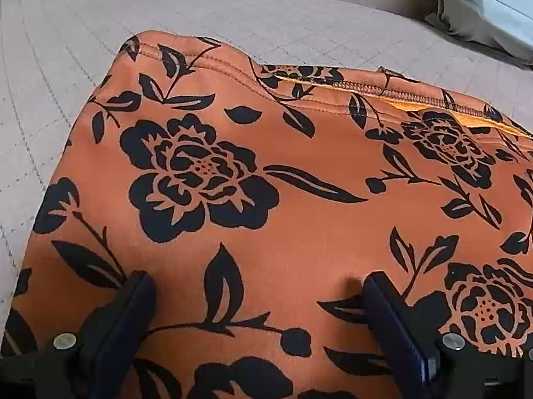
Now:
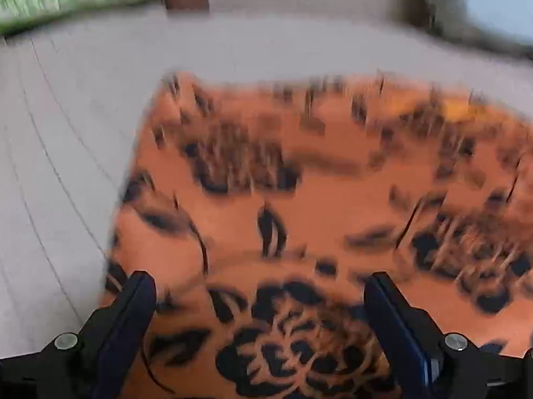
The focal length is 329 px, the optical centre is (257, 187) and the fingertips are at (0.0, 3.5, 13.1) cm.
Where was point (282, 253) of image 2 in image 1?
[234, 322]
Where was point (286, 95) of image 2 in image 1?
[271, 81]
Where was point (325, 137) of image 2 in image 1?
[312, 143]
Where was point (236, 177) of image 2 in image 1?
[188, 199]
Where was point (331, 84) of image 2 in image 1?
[326, 74]
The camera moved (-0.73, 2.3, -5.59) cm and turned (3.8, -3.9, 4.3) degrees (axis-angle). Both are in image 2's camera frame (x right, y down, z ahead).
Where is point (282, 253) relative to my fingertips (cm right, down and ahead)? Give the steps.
Same point in image 1: (234, 322)
Lens distortion: small
Without the rotation = (234, 322) rotated by (-3.8, 3.9, -4.3) degrees = (267, 349)
Disparity in y = 349 - 253 = 96 px
Pixels from centre = 349 - 187 = 162 px
Depth = (focal length * move down - pixels from centre * move ahead) / disparity = (329 * 2.3 - 162 * (-5.59)) / 96 = (756.7 - (-905.58)) / 96 = 1662.28 / 96 = 17.3 cm
Right of the camera = (x - centre x) * depth / focal length = (282 - 257) * 17.3 / 329 = 1.3 cm
Down from the camera = (y - centre y) * depth / focal length = (253 - 187) * 17.3 / 329 = 3.5 cm
Offset = (right, down, depth) - fingertips = (1.3, 3.5, 17.3) - (0.0, 3.5, 13.1) = (1.3, 0.0, 4.2) cm
Between the fingers? no
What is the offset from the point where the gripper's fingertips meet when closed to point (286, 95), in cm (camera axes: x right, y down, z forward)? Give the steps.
Same point in image 1: (271, 81)
Lens distortion: small
Without the rotation = (271, 81) rotated by (-3.8, 3.9, -4.3) degrees = (286, 103)
Disparity in y = 103 - 95 = 8 px, too small to triangulate
Estimated depth ~ 29.0 cm
Right of the camera ~ 2.6 cm
Down from the camera ~ -8.4 cm
Offset = (right, down, depth) - fingertips = (2.6, -8.4, 29.0) - (0.0, 3.5, 13.1) = (2.6, -11.9, 15.9) cm
Between the fingers? no
